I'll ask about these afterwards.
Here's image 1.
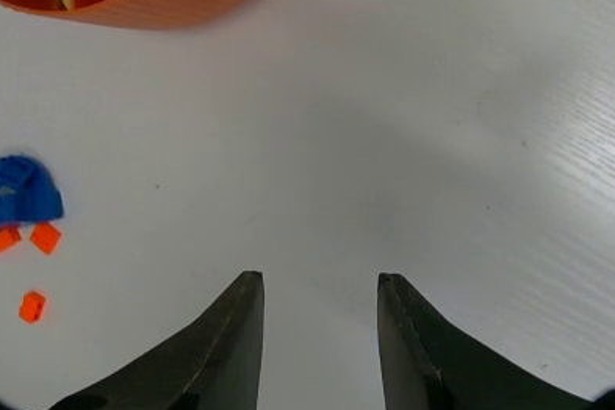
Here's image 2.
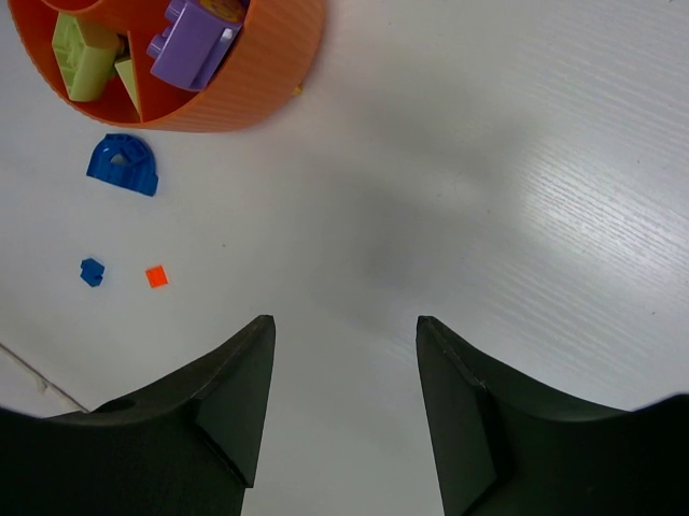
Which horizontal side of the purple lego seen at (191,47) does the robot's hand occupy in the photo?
right
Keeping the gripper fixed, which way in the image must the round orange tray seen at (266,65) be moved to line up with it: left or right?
right
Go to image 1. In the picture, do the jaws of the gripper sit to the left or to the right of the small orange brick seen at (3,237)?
right
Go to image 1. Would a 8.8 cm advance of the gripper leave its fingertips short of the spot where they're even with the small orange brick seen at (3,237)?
yes
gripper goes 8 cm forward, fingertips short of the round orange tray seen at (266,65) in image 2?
yes
